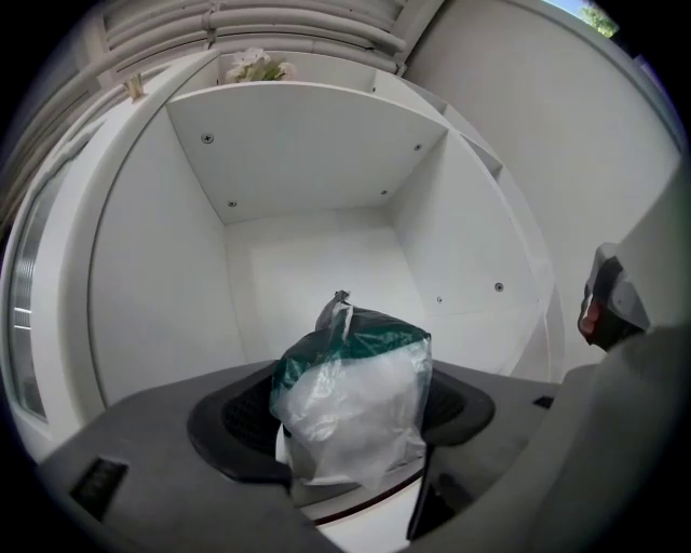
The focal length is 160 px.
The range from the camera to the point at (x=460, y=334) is 27.5 centimeters.
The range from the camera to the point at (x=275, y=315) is 27.9 centimeters.
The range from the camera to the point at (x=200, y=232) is 18.0 centimeters.
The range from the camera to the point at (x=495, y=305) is 20.8 centimeters.
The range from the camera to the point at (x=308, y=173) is 24.4 centimeters.
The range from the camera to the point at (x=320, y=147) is 20.1 centimeters.
